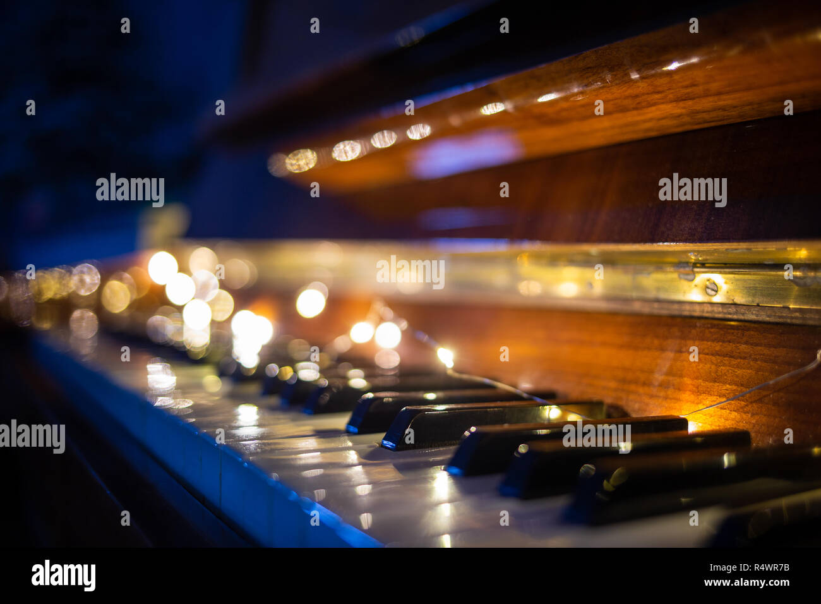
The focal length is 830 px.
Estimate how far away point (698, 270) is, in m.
0.325
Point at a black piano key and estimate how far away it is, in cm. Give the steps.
Location: (568, 462)
Edges: (501, 481), (748, 432)
Size in pixels = √((748 − 501)² + (481 − 432)²) = 252 px
Actual size ≈ 7.5 cm
Distance from the camera = focal length × actual size / size in pixels = 830 × 7.5 / 252 = 24.7 cm
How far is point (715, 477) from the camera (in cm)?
24.1
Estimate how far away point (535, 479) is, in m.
0.243
